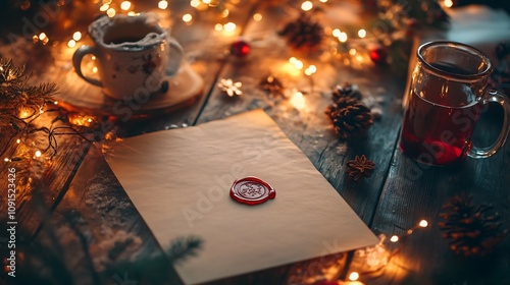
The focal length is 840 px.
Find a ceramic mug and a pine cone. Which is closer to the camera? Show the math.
Ceramic mug: pixel (130, 56), depth: about 80.3 cm
Pine cone: pixel (470, 226), depth: about 69.3 cm
Compare the depths: 69.3 < 80.3
Closer: pine cone
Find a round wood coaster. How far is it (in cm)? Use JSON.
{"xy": [132, 107], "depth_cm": 83.2}
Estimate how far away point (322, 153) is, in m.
0.80
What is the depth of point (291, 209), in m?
0.72
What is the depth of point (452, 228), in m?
0.70
